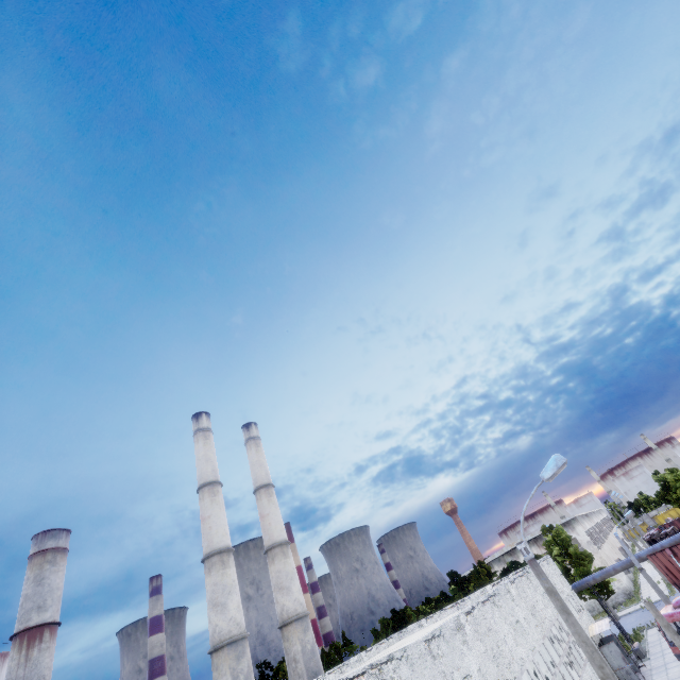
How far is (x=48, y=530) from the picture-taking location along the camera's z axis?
196ft

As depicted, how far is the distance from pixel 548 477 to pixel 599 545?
58.8 metres

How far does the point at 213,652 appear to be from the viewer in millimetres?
24906

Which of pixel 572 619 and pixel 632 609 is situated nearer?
pixel 572 619

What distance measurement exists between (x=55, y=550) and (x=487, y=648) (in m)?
74.0

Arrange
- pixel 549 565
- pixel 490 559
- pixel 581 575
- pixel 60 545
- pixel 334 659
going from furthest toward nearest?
pixel 60 545 → pixel 490 559 → pixel 334 659 → pixel 581 575 → pixel 549 565

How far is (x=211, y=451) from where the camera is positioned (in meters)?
35.7

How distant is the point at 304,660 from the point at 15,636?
2096 inches

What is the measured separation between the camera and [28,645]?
4956 centimetres

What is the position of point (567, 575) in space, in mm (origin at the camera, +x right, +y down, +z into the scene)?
(22414, 23145, 33438)

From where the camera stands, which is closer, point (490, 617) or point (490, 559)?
point (490, 617)

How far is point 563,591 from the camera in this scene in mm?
27125

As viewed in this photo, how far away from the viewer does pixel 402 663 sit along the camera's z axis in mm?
12242

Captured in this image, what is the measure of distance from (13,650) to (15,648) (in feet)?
1.43

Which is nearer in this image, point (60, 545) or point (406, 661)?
point (406, 661)

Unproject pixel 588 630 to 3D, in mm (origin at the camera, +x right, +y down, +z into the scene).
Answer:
(18379, 21527, 25188)

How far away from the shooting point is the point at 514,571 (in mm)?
35250

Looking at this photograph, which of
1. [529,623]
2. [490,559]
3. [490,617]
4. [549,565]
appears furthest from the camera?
[490,559]

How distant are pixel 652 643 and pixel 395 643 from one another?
71.9 ft

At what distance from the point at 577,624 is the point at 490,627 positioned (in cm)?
1008

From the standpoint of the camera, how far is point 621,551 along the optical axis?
204ft

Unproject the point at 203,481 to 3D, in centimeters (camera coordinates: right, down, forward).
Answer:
(-1330, 1382, 3312)

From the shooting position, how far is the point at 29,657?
48781 mm
